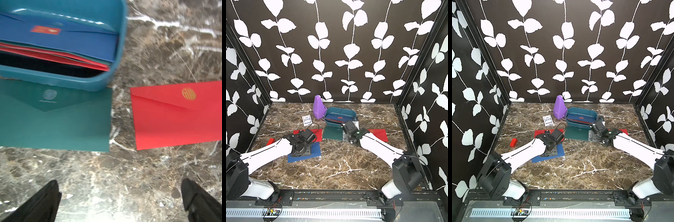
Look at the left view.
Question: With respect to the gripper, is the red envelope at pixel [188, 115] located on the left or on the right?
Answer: Right

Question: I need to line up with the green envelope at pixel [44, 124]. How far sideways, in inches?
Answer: Left 5.3in

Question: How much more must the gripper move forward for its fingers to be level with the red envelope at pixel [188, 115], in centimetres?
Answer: 15.1cm

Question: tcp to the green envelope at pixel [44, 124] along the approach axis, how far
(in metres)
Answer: 0.122m

